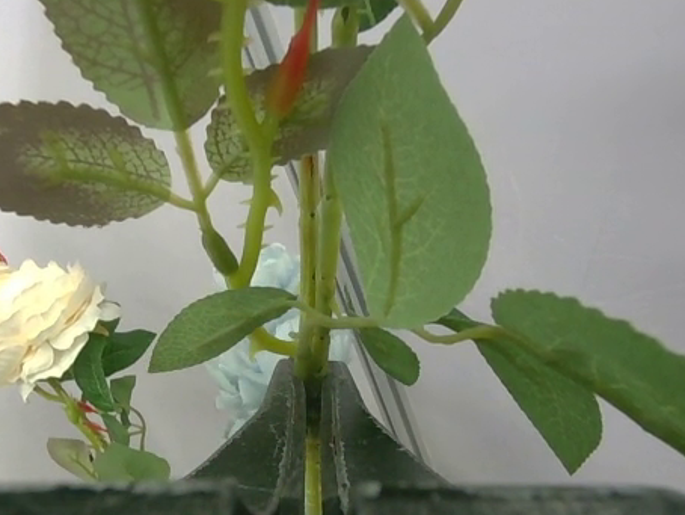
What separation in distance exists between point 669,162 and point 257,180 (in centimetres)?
30.1

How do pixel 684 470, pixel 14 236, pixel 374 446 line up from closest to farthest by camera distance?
pixel 374 446 < pixel 684 470 < pixel 14 236

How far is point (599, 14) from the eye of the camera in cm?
33.1

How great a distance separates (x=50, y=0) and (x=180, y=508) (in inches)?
3.27

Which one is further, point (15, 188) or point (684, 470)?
point (684, 470)

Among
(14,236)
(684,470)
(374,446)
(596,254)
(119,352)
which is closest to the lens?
(374,446)

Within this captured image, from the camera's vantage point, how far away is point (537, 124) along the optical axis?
0.390 meters

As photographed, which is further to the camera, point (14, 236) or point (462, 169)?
point (14, 236)

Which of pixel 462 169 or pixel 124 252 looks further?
pixel 124 252

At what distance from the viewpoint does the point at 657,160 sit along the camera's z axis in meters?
0.341

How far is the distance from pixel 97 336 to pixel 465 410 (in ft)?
1.475

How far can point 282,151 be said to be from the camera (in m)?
0.111

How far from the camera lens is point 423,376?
679 millimetres

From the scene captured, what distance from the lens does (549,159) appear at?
0.394m

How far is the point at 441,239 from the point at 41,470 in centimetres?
54.2

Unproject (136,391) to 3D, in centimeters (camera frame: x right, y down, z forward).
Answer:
(-20.1, 13.1, 56.1)

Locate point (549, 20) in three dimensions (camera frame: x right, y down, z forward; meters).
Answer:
(0.121, -0.138, 0.355)

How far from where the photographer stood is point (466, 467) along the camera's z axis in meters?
0.705

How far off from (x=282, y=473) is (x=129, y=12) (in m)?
0.071

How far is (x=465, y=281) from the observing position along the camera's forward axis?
0.335ft

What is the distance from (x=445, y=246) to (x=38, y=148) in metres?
0.070

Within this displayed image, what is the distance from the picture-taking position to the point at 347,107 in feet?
0.328

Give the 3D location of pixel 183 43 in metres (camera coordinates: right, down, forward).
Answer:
(-0.025, -0.034, 0.094)
